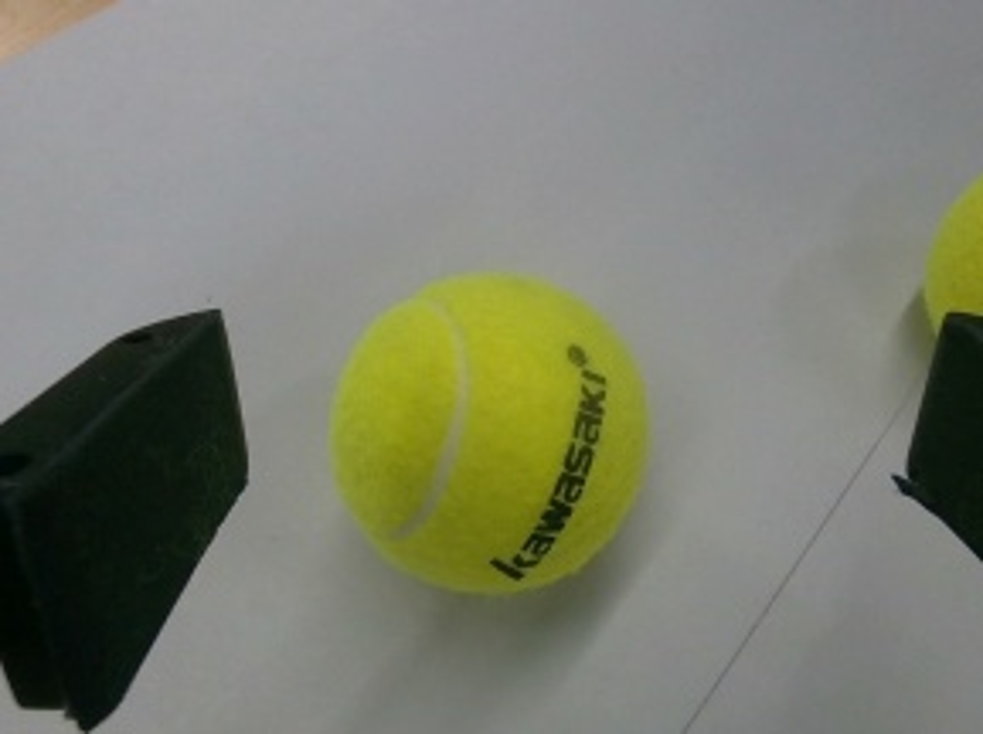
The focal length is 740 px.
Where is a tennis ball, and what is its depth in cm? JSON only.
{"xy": [488, 412], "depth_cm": 12.7}
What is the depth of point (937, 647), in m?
0.173
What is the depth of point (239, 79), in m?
0.251
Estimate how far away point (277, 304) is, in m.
0.209
